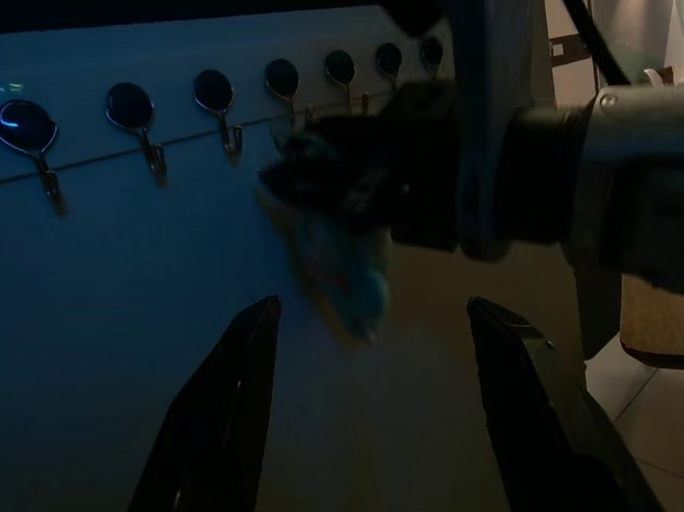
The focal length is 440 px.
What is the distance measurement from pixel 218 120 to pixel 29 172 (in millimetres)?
86

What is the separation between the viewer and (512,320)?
91 millimetres

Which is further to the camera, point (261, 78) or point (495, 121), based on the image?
point (261, 78)

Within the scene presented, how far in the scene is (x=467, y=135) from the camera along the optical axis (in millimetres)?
131

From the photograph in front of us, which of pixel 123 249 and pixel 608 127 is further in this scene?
pixel 123 249

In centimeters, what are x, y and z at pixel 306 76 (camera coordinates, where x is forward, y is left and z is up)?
(25.1, 2.0, 10.2)

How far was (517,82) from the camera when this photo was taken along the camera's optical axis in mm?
133

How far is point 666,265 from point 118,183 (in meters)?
0.213

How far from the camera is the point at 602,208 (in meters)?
0.135

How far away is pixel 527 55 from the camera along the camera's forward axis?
5.24 inches

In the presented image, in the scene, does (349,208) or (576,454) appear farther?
(349,208)

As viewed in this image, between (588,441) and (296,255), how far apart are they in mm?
198

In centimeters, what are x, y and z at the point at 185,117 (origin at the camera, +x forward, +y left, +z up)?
(21.3, 7.6, 6.7)

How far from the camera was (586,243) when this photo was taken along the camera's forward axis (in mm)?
143

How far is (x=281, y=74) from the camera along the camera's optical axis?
241 millimetres

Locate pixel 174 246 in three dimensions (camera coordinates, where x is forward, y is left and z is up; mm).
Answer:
(215, 82, 5)

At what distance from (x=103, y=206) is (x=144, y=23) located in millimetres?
85

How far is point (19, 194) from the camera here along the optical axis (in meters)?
0.178

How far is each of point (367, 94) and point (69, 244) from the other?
18.8 centimetres

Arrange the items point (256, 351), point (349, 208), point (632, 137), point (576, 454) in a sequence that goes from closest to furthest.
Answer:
point (576, 454) < point (256, 351) < point (632, 137) < point (349, 208)

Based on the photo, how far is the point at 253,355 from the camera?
0.084 meters

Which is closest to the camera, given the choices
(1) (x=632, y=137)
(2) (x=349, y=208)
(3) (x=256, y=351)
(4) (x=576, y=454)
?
(4) (x=576, y=454)

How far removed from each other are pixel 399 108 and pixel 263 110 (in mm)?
93
